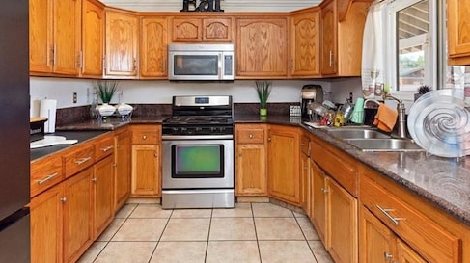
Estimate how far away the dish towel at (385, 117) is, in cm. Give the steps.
Edge pixels: (389, 106), (381, 130)
Real span ≈ 19.0 cm
Span in the image = √((389 − 381)² + (130 − 106)²) = 25 px
Focal length ≈ 290 px
Distance = focal length × real span ÷ span in the image = 290 × 19.0 ÷ 25 = 220.4 cm
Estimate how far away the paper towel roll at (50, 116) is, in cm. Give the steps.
Edge pixels: (48, 99), (46, 133)
Real span ≈ 27.7 cm
Span in the image = √((48 − 46)² + (133 − 99)²) = 34 px
Distance = focal length × real span ÷ span in the image = 290 × 27.7 ÷ 34 = 236.3 cm
